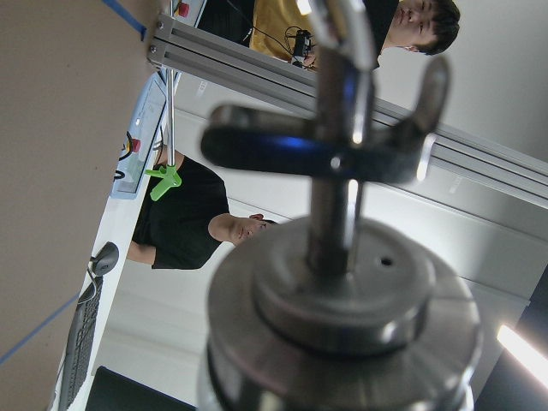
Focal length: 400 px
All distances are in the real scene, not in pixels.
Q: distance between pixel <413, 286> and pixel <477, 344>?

Approximately 0.026 m

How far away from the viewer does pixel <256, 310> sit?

Approximately 0.128 m

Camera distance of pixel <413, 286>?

Approximately 0.128 m

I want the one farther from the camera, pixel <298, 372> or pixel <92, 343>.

Pixel <92, 343>

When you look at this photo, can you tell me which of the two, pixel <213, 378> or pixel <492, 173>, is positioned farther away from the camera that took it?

Pixel <492, 173>

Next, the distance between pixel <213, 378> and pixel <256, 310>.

Approximately 0.026 m

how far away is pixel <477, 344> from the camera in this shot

Approximately 0.123 m

